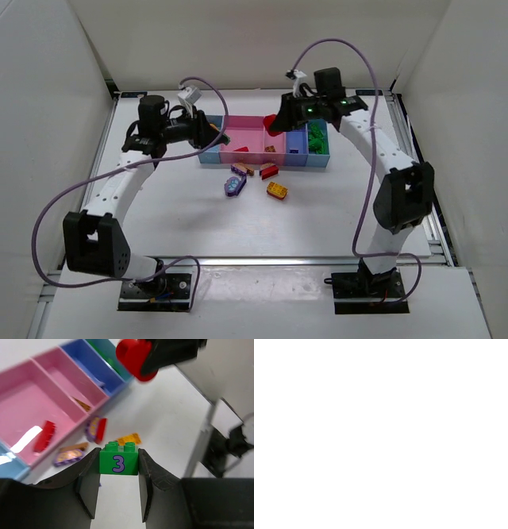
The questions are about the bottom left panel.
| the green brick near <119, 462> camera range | 5.2 in. |
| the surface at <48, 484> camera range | 2.7 in. |
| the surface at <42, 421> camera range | 14.4 in. |
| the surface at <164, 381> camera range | 25.2 in. |
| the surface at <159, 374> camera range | 25.0 in. |
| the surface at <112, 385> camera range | 18.2 in. |
